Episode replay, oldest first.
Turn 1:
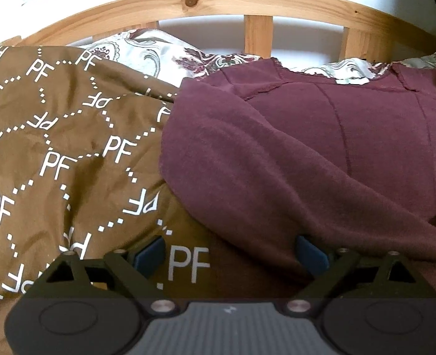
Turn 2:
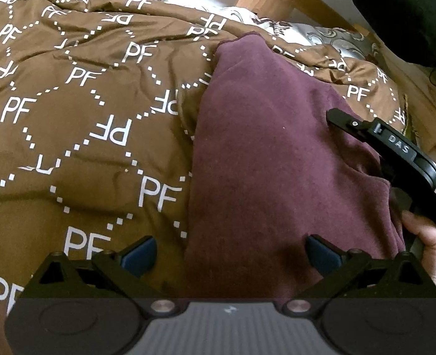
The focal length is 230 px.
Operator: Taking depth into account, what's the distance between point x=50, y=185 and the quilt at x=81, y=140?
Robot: around 4.6 cm
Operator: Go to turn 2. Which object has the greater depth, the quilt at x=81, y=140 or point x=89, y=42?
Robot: point x=89, y=42
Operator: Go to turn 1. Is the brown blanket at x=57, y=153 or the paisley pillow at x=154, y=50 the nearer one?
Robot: the brown blanket
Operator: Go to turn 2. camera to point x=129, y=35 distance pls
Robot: around 20.4 cm
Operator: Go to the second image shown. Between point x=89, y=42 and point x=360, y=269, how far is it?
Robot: around 29.5 cm
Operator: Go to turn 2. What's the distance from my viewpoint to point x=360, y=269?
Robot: around 7.3 cm
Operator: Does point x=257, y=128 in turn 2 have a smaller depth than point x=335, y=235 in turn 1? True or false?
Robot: false
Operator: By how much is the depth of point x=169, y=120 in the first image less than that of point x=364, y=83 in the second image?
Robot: 8.6 cm
